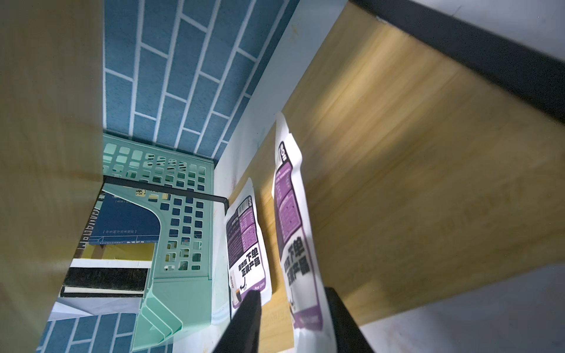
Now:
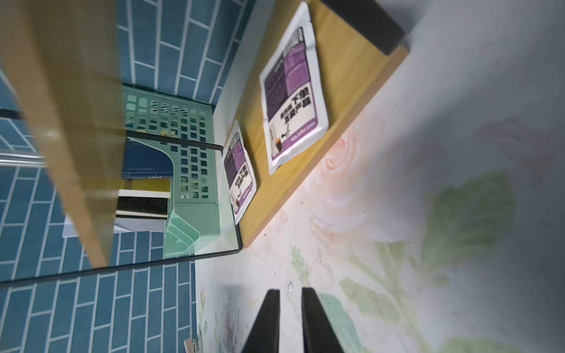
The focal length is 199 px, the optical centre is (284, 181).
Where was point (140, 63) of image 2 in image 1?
[140, 114]
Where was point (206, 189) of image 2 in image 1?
[198, 257]
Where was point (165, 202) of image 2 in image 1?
[144, 274]
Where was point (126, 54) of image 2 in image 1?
[127, 104]
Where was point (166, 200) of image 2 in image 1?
[145, 272]
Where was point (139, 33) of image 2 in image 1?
[144, 84]
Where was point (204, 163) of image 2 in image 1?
[199, 224]
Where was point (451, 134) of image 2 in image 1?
out of view
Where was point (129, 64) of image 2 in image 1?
[129, 115]
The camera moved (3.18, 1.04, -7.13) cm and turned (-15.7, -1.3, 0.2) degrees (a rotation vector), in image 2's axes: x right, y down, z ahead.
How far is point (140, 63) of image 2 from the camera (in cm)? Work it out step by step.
In image 1: (140, 114)
Lens distortion: small, but non-square pixels can throw off triangulation
Depth ≈ 41.3 cm
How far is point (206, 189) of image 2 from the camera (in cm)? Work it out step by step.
In image 1: (198, 257)
Lens distortion: small, but non-square pixels can throw off triangulation
Depth ≈ 45.4 cm
